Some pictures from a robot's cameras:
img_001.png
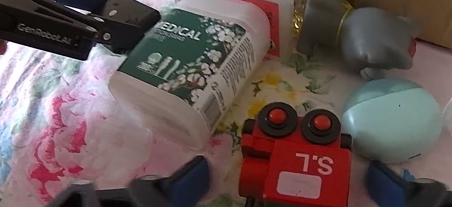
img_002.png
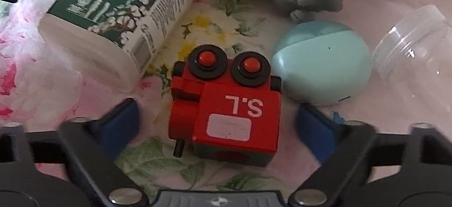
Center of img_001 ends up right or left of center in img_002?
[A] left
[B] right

A

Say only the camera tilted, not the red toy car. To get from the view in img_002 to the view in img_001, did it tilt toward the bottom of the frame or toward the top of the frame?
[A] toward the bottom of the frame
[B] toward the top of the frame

B

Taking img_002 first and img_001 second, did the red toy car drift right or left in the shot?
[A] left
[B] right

B

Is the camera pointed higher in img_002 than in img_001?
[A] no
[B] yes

A

